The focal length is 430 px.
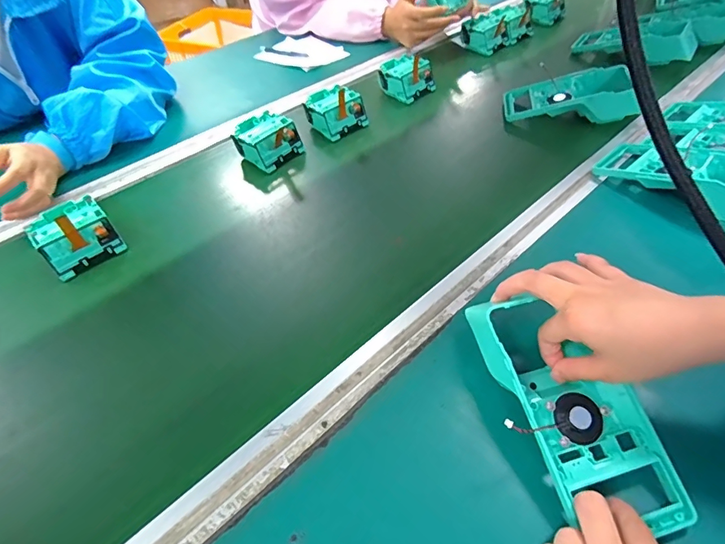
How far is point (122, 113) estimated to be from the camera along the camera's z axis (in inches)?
23.79

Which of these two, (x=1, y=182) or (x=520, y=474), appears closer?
(x=520, y=474)

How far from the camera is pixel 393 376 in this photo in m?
0.363

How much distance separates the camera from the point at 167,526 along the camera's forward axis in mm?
298

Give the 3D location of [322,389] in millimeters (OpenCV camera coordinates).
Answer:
(-34, 100, 366)

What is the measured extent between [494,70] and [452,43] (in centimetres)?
13.9

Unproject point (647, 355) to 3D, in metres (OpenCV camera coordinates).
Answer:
(0.182, 0.053, 0.274)

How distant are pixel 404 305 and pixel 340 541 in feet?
1.030

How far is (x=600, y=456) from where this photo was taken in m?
0.302

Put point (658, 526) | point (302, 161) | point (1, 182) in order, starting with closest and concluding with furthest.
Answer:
1. point (658, 526)
2. point (1, 182)
3. point (302, 161)

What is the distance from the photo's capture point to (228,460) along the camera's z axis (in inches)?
12.94

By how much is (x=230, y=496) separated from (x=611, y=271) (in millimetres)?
331

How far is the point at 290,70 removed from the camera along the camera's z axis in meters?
0.795

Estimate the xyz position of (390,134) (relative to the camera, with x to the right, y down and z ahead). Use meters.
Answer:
(0.042, -0.207, 0.645)

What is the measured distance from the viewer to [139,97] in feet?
2.093

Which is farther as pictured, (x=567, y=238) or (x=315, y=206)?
(x=315, y=206)

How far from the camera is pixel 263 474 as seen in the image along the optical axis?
0.321m

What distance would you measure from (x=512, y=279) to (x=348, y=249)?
0.268 metres

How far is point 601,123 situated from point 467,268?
36.6cm

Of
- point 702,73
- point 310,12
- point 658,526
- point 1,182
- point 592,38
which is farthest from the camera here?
point 310,12

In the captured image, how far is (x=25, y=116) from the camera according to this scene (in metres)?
0.682

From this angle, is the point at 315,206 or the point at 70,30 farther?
the point at 70,30

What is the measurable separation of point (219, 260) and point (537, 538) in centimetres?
41.4
